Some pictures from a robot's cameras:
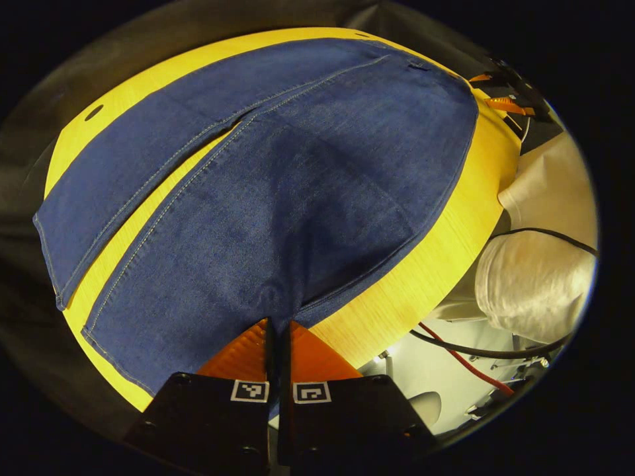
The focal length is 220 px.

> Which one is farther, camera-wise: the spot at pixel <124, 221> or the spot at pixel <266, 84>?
spot at pixel <266, 84>
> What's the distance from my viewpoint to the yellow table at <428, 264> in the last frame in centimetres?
14.5
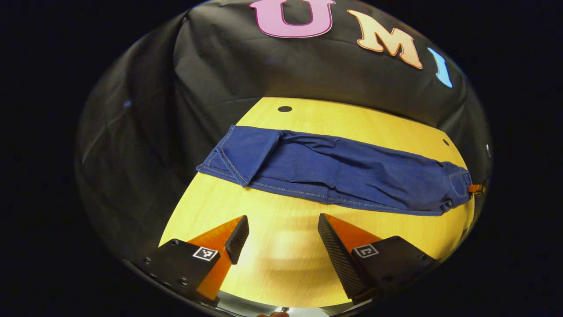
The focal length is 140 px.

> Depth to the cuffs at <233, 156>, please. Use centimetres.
32.4
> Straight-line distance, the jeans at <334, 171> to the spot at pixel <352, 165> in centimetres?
4.9
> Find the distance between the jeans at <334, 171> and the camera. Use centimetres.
27.3
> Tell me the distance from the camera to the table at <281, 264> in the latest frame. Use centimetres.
16.2
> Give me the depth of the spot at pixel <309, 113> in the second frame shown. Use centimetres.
47.5
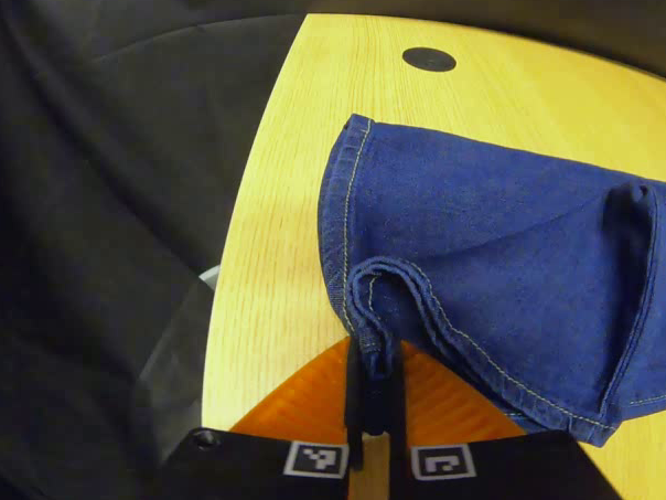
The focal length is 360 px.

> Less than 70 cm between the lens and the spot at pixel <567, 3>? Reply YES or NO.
YES.
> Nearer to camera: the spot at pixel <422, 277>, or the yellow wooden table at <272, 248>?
spot at pixel <422, 277>
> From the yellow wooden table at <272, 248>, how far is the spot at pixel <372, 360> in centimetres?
8.7
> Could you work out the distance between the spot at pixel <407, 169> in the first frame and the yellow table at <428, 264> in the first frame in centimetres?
8.5
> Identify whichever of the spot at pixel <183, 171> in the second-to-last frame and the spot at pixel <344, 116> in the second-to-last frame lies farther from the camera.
spot at pixel <183, 171> in the second-to-last frame
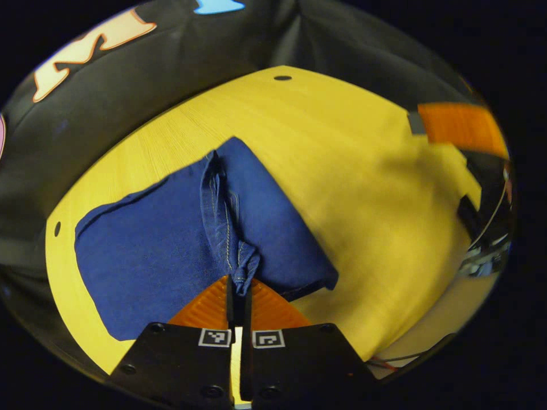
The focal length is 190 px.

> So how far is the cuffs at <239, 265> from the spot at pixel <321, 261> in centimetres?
7.1
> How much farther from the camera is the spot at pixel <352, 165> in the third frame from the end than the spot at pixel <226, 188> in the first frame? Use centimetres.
14.0
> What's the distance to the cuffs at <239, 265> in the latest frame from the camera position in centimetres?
13.8
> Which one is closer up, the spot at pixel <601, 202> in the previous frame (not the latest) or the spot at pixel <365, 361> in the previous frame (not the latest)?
spot at pixel <365, 361> in the previous frame (not the latest)
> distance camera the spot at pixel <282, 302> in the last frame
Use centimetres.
10.2
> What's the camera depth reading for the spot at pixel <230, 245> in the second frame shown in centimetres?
8.2
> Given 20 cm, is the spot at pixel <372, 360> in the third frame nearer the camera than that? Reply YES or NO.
YES.
